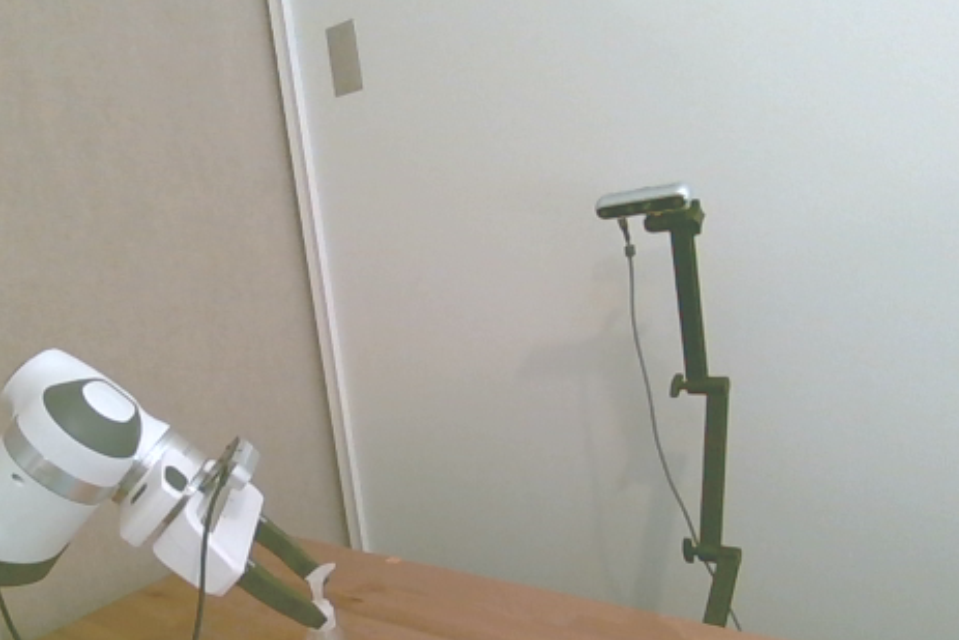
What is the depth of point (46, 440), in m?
0.630
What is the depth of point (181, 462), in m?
0.742
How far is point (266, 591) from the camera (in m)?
0.752
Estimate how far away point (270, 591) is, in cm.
75.2
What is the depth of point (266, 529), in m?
0.839
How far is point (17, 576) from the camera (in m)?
0.665
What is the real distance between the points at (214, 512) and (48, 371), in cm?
19.0
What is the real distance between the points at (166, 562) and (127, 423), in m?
0.123
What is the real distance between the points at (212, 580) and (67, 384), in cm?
20.1
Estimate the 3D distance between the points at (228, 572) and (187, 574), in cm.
3.5
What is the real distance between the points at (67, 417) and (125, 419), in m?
0.050
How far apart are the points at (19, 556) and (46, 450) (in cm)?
9.3
